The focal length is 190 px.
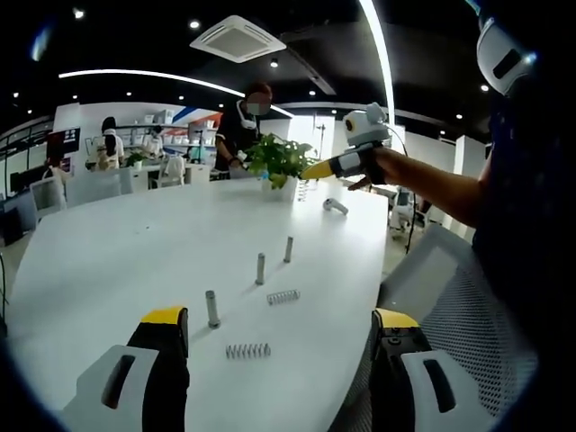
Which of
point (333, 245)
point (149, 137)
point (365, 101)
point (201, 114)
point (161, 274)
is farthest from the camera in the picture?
point (201, 114)

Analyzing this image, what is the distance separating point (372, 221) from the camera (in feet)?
2.587

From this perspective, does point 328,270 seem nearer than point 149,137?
Yes

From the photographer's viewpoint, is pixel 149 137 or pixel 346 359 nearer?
pixel 346 359

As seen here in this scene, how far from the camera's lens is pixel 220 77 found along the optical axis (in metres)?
3.481

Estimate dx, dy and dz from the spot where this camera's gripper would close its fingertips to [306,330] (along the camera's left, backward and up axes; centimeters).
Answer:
(-2.8, -11.5, -8.9)

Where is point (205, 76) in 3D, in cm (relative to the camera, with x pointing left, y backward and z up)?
(188.7, -331.3, 352.8)

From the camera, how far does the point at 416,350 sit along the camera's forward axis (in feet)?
0.181

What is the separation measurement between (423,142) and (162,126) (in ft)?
24.092

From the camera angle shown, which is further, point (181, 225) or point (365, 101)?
point (365, 101)

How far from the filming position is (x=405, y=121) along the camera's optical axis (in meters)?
4.020

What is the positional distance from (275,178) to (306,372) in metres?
0.813

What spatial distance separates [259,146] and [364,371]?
0.918 metres

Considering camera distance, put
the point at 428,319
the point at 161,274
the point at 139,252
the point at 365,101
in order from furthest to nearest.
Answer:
the point at 365,101, the point at 139,252, the point at 161,274, the point at 428,319

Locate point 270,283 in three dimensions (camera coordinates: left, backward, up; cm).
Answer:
(2.4, -32.7, -10.8)

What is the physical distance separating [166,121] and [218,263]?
18.816 ft

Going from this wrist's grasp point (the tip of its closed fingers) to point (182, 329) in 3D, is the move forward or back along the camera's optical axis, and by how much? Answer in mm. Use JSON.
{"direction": "back", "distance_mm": 38}

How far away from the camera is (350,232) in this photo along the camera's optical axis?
2.047 feet

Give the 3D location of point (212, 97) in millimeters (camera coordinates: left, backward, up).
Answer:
(2186, -4658, 3862)

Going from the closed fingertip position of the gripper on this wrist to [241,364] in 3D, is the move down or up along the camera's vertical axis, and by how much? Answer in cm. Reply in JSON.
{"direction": "down", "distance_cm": 10.2}

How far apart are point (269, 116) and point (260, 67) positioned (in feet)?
8.648

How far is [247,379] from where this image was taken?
0.150 meters

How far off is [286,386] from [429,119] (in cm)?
562.0

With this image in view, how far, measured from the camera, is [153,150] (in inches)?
140.84

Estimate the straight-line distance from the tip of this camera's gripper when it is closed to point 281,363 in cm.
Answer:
12.1

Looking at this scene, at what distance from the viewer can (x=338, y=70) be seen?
2908 mm

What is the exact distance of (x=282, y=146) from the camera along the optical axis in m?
0.845
